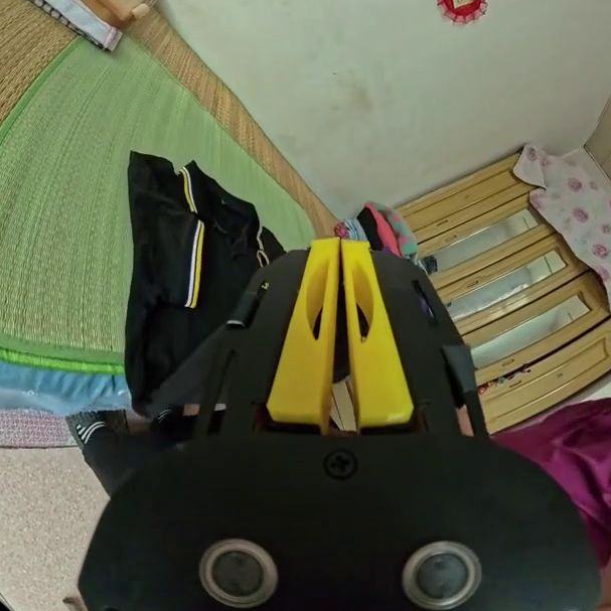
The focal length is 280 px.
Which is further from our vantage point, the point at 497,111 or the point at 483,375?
the point at 483,375

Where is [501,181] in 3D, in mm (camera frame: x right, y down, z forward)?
(2179, -1305, 2442)

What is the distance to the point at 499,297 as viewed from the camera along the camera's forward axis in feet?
8.198

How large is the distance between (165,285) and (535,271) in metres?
3.197

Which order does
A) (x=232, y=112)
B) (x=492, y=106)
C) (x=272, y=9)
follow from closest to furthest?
(x=272, y=9)
(x=232, y=112)
(x=492, y=106)

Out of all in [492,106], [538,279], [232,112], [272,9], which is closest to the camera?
[272,9]

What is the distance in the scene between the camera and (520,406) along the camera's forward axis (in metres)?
2.205

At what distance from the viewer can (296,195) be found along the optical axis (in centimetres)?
181.1

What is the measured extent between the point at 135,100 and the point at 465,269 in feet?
9.975

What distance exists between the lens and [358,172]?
2297 mm

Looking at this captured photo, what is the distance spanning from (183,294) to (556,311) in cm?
322.1

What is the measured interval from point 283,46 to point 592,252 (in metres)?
3.237

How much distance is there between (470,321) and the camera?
263.1 centimetres

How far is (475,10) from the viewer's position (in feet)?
2.734

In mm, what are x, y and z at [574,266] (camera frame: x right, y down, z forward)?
(2764, -268, 2072)

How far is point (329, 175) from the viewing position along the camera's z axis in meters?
2.239

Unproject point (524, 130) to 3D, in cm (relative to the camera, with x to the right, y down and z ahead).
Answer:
(228.9, -174.5, 198.4)

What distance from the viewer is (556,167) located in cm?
208.7

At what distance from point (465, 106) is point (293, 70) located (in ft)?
4.804

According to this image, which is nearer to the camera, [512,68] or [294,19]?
[294,19]

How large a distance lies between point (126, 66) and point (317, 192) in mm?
2009

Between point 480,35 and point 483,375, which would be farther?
point 483,375

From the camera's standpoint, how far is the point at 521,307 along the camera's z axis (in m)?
2.381
